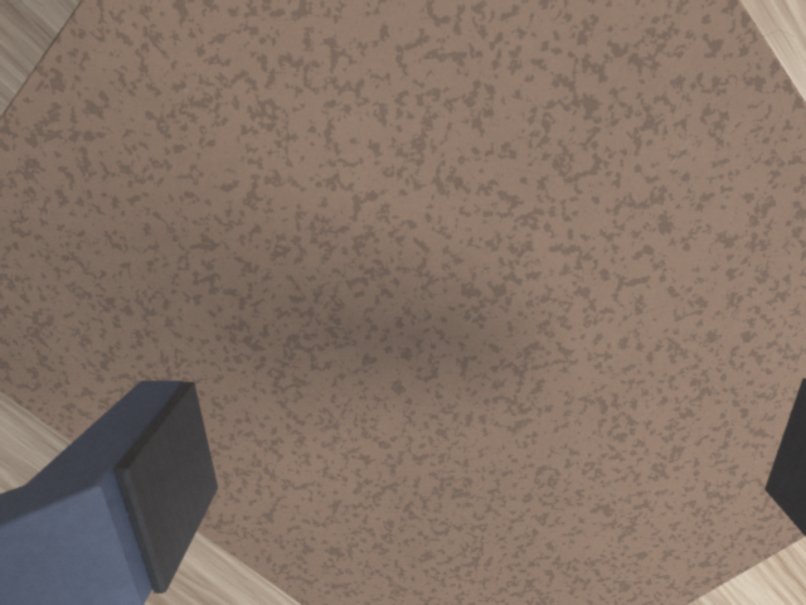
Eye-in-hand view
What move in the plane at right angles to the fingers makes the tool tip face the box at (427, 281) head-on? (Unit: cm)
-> Left by 0.9 centimeters, up by 1.6 centimeters.
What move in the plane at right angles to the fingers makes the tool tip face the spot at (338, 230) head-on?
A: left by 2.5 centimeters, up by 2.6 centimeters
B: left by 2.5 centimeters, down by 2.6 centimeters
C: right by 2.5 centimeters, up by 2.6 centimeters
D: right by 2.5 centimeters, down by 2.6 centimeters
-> A
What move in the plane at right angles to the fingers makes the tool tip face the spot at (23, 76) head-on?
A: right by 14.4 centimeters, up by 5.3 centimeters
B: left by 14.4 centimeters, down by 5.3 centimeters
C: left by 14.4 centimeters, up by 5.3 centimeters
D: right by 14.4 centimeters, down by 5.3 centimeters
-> C
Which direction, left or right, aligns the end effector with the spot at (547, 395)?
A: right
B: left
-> A
